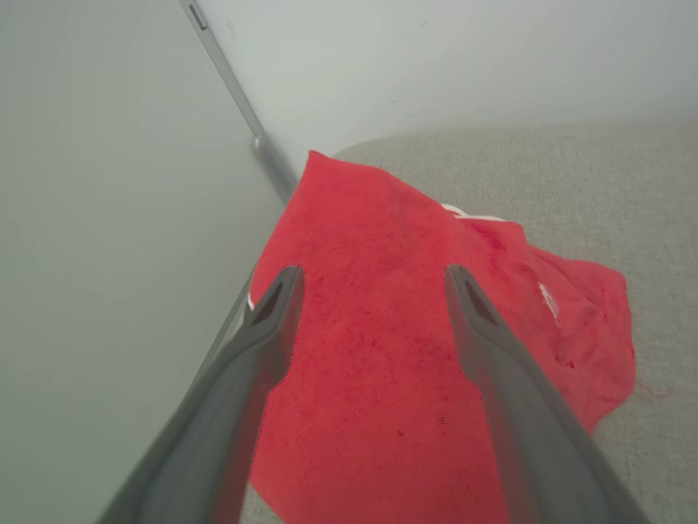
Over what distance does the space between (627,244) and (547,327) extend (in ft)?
0.372

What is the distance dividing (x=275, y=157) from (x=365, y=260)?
61.2 cm

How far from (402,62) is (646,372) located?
50.8 centimetres

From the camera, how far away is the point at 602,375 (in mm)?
176

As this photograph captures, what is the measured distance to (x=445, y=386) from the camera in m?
0.152

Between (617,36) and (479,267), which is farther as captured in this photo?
(617,36)

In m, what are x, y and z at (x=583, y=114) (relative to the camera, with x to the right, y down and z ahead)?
(0.342, -0.216, 0.479)

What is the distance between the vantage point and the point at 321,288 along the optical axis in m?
0.173

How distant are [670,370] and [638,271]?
2.54 inches

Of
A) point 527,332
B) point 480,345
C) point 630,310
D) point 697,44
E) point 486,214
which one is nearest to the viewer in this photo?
point 480,345

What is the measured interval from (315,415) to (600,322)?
0.157 metres

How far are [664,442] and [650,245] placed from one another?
124 millimetres

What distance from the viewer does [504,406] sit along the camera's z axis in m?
0.063

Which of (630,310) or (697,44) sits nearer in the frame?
(630,310)

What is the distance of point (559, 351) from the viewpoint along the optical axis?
0.571 feet

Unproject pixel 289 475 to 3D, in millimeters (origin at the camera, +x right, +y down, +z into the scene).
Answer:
(-26, 94, 161)

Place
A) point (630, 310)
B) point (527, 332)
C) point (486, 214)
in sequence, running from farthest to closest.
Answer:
point (486, 214)
point (630, 310)
point (527, 332)

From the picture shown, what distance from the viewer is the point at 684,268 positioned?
0.198 m

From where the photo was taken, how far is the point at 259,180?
69.5cm

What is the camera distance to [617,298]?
192 mm

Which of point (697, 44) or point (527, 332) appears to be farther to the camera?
point (697, 44)

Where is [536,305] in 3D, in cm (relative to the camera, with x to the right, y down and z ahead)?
(9.0, 2.1, 16.5)

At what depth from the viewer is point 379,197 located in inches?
6.84
